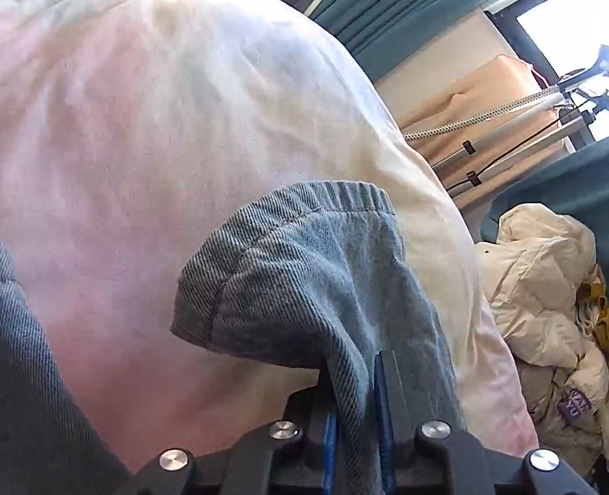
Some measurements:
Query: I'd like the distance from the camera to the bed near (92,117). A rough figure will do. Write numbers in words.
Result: One hundred forty-three millimetres.
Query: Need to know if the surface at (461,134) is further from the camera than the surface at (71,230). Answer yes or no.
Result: Yes.
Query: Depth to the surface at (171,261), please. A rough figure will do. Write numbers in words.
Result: One hundred fifty-nine millimetres.
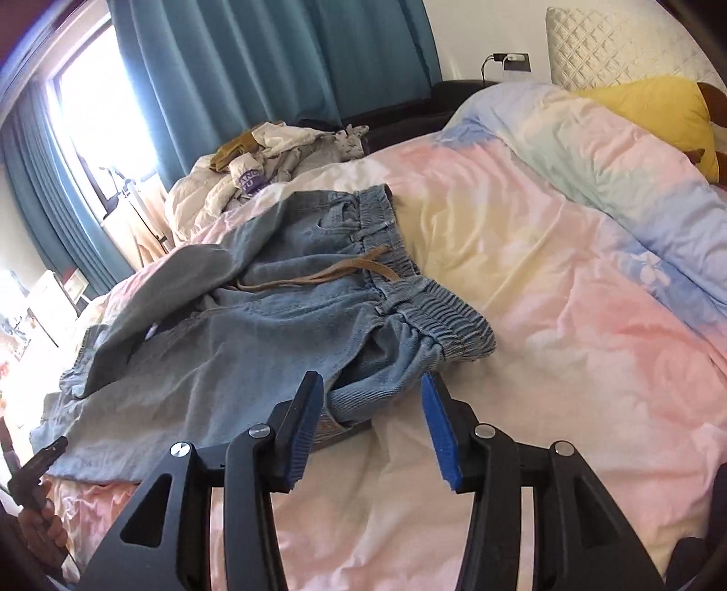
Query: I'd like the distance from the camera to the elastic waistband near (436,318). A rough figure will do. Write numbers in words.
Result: Two hundred fourteen millimetres.
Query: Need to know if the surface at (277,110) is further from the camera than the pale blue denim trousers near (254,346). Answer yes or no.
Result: Yes.
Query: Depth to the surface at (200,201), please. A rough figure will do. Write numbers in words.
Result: Nine hundred ninety-four millimetres.
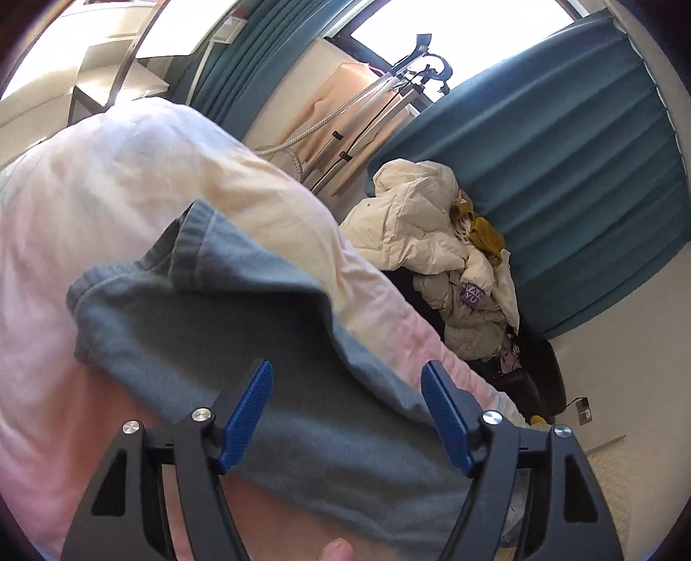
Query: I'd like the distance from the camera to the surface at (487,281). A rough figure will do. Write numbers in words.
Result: Eight hundred thirty-five millimetres.
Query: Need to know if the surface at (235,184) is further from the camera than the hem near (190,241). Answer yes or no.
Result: Yes.
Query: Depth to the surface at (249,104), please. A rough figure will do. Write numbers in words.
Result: One thousand forty-six millimetres.
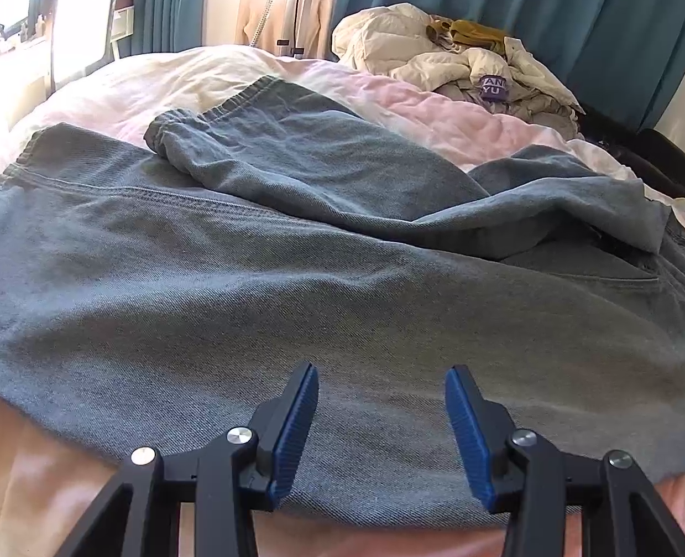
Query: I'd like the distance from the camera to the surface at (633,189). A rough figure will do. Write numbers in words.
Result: Two hundred thirty-seven millimetres.
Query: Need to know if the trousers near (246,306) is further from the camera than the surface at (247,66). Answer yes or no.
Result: No.
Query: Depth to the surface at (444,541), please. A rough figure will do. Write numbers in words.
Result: One hundred eighteen millimetres.
